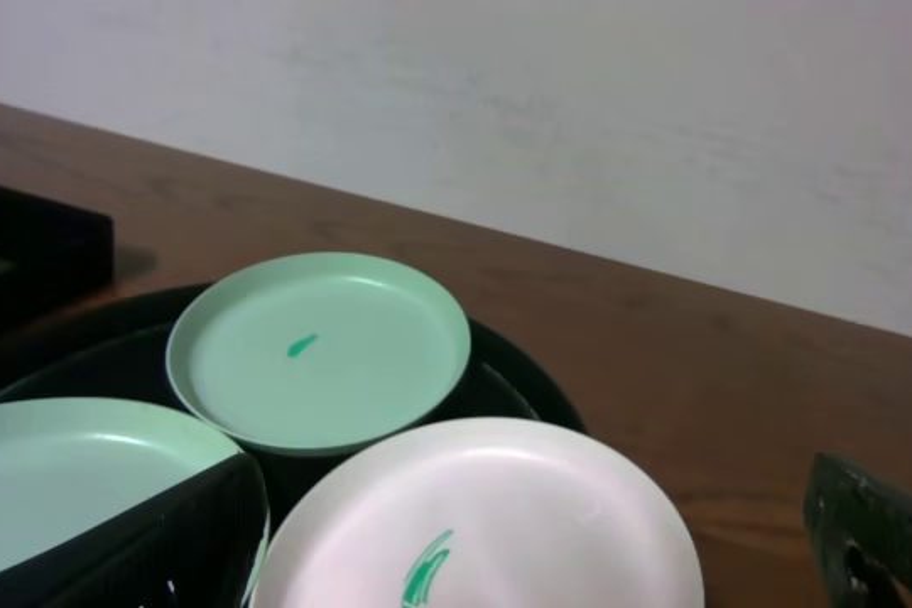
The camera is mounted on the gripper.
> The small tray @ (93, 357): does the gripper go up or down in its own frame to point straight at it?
down
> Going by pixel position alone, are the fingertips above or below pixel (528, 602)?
above
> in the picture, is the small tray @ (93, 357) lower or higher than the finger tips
higher
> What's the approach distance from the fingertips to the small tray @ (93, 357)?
21.8 cm
